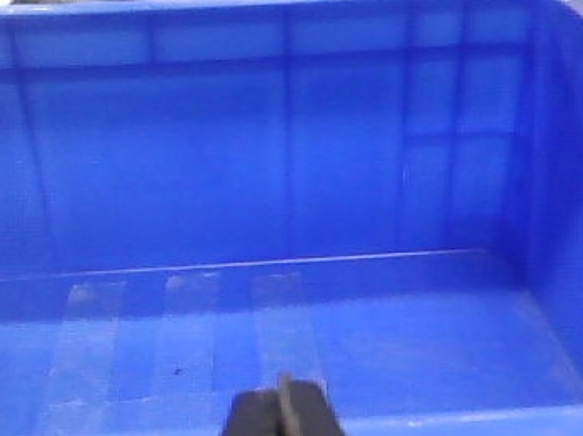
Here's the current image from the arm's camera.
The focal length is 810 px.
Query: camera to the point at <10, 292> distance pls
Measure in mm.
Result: 453mm
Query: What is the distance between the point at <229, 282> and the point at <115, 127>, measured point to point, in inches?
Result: 4.1in
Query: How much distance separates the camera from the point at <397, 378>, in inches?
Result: 15.1in
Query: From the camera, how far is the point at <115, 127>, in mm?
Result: 422mm
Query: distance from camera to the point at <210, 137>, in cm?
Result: 42.8cm
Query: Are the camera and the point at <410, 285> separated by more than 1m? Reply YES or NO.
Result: NO
